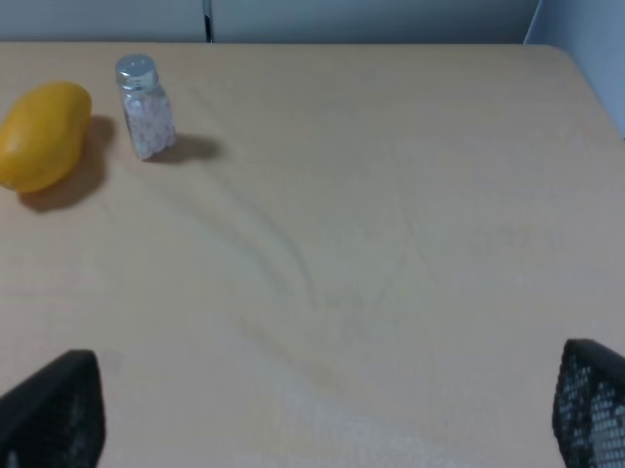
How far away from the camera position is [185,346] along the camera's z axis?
1.353 ft

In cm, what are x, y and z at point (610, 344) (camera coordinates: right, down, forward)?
(21.6, 8.0, 43.8)

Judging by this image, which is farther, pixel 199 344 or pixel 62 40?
pixel 62 40

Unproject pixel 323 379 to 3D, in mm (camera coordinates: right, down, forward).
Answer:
(6, 98, 403)

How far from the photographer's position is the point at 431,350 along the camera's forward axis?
424mm

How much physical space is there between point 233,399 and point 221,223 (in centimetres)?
15.3

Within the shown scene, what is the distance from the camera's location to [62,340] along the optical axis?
0.410m

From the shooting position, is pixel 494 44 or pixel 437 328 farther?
pixel 494 44

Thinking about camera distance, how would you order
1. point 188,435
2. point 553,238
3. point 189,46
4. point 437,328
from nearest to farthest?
point 188,435 < point 437,328 < point 553,238 < point 189,46

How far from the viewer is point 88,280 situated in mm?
443

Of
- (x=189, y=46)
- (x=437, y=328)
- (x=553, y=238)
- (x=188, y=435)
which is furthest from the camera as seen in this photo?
(x=189, y=46)

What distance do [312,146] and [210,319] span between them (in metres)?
0.206

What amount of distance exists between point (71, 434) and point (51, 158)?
427 mm

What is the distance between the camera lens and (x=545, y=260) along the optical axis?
485 millimetres

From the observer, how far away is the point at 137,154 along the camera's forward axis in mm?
527

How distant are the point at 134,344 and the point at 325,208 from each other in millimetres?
191

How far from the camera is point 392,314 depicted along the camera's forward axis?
441mm

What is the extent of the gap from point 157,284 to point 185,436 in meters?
0.119

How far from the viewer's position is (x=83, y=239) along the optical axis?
466 mm

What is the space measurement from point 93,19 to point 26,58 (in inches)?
3.26

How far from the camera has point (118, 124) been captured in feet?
1.827

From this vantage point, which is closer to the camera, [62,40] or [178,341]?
[178,341]

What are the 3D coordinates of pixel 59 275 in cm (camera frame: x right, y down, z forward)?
(-18.9, 3.0, 44.4)
